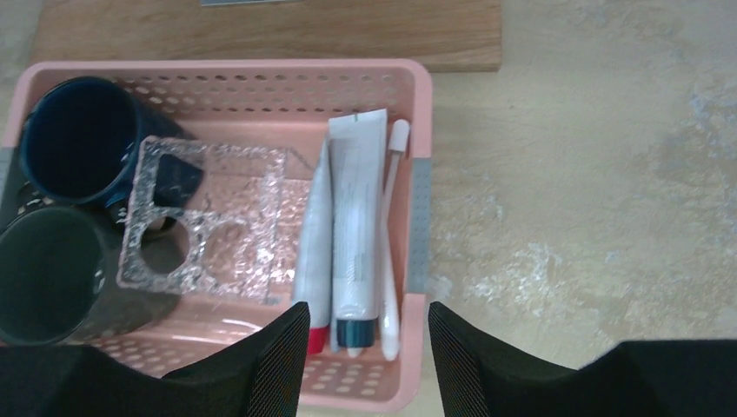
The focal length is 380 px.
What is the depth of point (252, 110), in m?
0.31
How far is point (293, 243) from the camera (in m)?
0.31
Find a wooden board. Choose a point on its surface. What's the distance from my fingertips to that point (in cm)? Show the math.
Where the fingertips would meet: at (369, 306), depth ≈ 14.6 cm
Wooden board: at (441, 32), depth ≈ 31.6 cm
Ahead = object depth − fingertip depth = 31.6 − 14.6 = 17.0 cm
Right of the fingertips ≈ 5.8 cm
Down from the fingertips ≈ -18.8 cm
Distance = √(ahead² + right² + down²) = √(17.0² + 5.8² + (-18.8)²) = 26.0 cm
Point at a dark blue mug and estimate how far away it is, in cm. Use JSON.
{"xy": [90, 123], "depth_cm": 28.8}
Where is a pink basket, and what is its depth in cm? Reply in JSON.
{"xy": [264, 102], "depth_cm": 29.6}
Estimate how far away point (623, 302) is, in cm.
27.5
